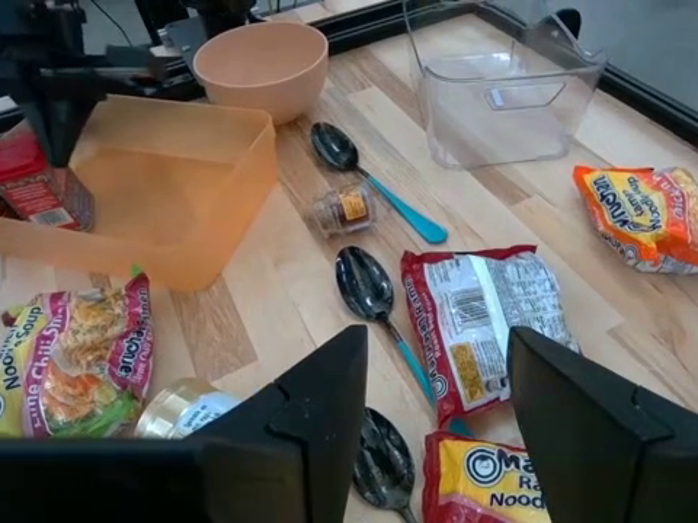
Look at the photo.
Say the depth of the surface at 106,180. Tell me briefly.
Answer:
The distance from the camera to the surface at 106,180 is 539 millimeters.
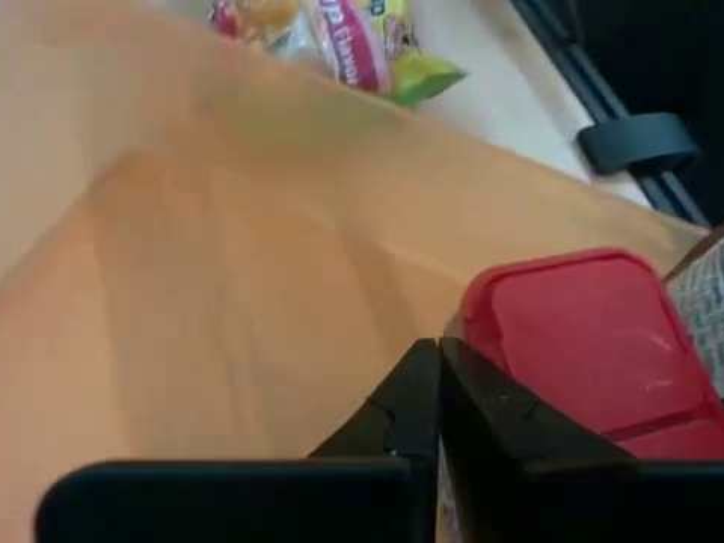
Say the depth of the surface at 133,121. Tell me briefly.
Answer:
The distance from the camera to the surface at 133,121 is 232 millimeters.
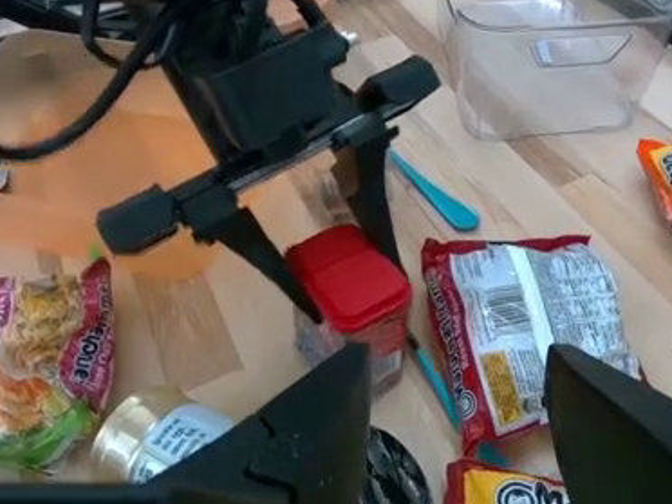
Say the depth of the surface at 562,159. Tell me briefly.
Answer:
The distance from the camera to the surface at 562,159 is 465 millimeters.
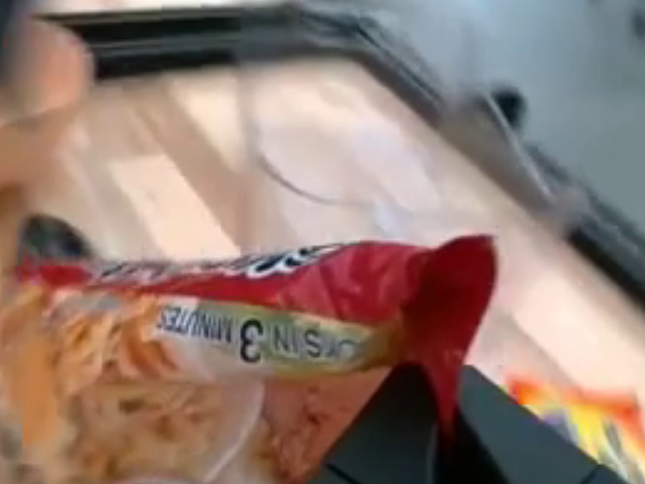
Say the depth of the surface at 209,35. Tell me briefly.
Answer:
The distance from the camera to the surface at 209,35 is 695 millimeters.
